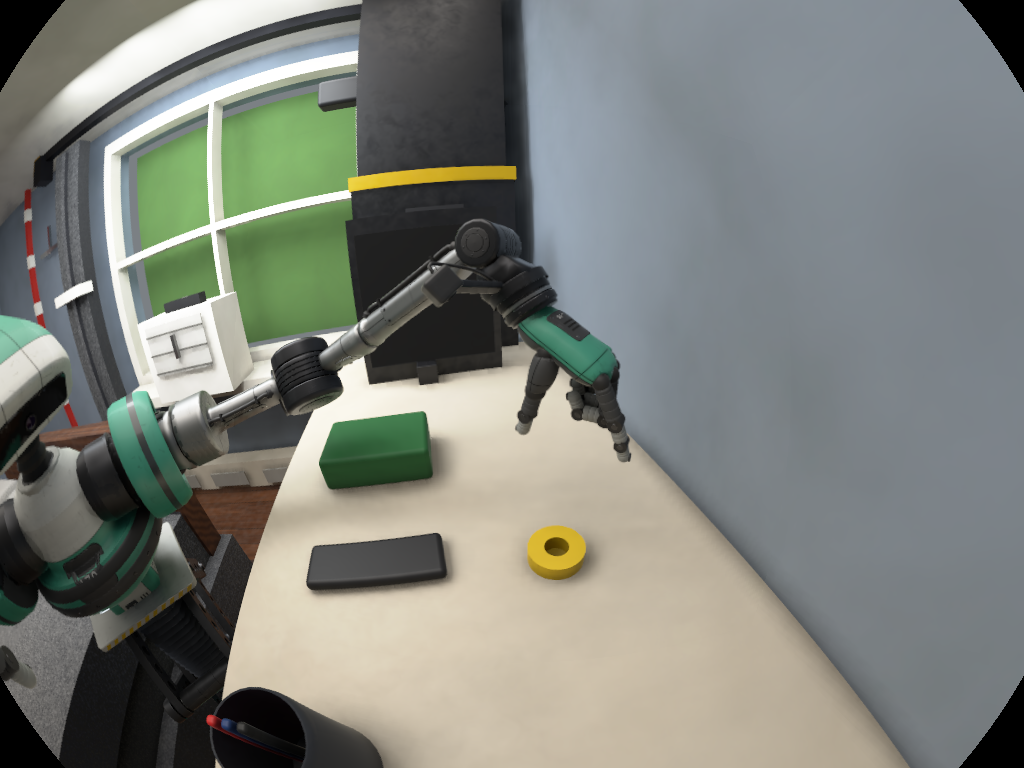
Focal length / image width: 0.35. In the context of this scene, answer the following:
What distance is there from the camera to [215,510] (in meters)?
1.62

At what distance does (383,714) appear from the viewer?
212 mm

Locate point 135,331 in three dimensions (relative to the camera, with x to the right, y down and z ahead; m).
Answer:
(-2.329, -0.325, 1.287)

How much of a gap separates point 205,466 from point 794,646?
9.101 ft

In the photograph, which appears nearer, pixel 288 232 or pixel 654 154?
pixel 654 154

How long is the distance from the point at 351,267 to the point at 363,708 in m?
0.83

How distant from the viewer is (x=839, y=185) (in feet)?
0.59

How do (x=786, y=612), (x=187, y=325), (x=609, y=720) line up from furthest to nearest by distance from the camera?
1. (x=187, y=325)
2. (x=786, y=612)
3. (x=609, y=720)

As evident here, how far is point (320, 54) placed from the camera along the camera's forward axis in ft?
3.58

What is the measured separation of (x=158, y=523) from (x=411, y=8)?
54.25 inches

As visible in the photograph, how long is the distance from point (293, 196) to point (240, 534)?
192.9 centimetres

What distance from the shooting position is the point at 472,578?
37.4 cm

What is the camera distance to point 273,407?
6.000 feet

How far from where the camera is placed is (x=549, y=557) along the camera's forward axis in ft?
1.23

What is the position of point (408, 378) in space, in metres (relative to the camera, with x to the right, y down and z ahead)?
(-0.270, -0.014, 0.901)

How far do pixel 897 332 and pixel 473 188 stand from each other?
0.98 m

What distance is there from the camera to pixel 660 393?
526 millimetres

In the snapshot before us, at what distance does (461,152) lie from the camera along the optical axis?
2.756ft

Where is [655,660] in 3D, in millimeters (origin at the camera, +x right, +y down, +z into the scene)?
(144, 277, 259)

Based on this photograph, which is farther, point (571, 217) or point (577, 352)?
point (571, 217)

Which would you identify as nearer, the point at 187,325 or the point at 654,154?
the point at 654,154

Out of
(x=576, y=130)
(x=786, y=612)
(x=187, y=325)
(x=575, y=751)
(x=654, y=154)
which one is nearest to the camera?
(x=575, y=751)

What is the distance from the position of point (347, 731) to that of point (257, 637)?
18.9cm
